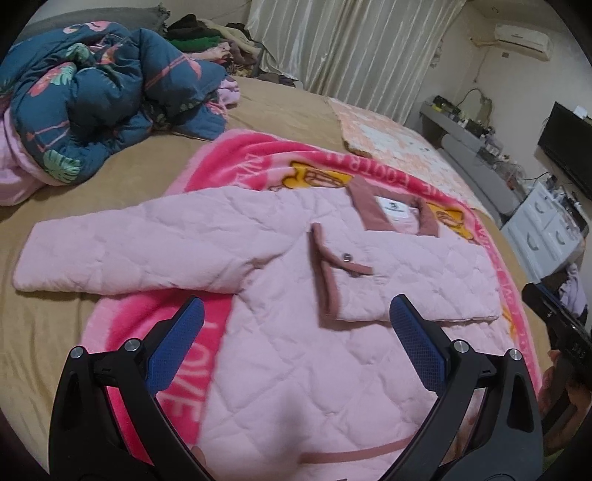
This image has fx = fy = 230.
The vector from the pale pink quilted jacket at (296, 370) to the spot at pixel (332, 312) has a length of 7.5cm.
The actual distance between the spot at pixel (441, 323) and the spot at pixel (474, 293) is close to 11.0cm.
The pale pink quilted jacket at (296, 370) has a depth from the camera of 20.3cm.
Taking the spot at pixel (218, 279) as the reference, the spot at pixel (404, 255) is farther away by 8.0cm.
Weighing the spot at pixel (332, 312) against the spot at pixel (190, 132) for camera distance, the nearer is the spot at pixel (332, 312).
